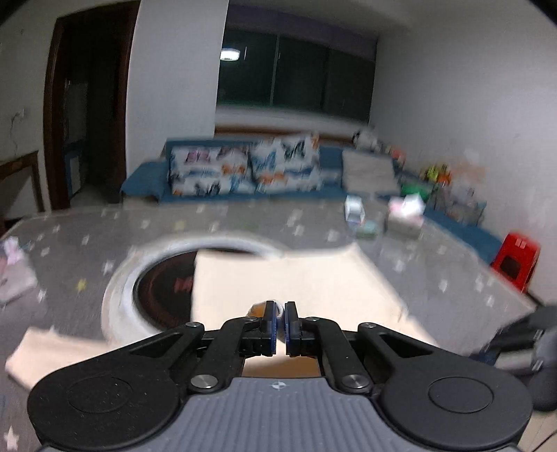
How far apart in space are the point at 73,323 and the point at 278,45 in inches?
126.74

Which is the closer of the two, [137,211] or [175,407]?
[175,407]

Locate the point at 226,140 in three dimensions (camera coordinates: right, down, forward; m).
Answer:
(-0.442, -0.846, 1.962)

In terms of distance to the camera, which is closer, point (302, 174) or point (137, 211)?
point (137, 211)

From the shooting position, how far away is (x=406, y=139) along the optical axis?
257.0cm

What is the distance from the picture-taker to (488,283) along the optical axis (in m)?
0.42

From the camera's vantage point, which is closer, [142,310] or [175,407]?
[175,407]

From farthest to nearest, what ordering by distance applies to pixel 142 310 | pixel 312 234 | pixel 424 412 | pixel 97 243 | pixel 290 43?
pixel 290 43 > pixel 312 234 > pixel 97 243 > pixel 142 310 > pixel 424 412

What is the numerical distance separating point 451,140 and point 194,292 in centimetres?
266.8

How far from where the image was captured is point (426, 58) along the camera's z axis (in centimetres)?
196.8

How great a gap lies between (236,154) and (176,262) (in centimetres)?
172.8

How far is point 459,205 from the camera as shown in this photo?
179.1 centimetres

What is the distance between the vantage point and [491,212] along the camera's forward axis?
1.68 m

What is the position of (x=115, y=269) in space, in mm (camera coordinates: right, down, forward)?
(-266, 41, 357)

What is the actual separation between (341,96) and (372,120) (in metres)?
0.55

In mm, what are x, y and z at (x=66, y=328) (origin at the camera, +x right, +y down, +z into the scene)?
(-272, 106, 232)

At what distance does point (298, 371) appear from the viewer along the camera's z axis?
245 mm

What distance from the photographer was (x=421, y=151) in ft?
7.86

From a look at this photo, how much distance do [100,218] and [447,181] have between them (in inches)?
101.19

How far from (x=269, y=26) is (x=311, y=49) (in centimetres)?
58.9

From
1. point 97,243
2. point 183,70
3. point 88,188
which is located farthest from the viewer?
point 88,188

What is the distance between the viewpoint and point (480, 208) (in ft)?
5.60

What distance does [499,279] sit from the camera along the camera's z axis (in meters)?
0.44
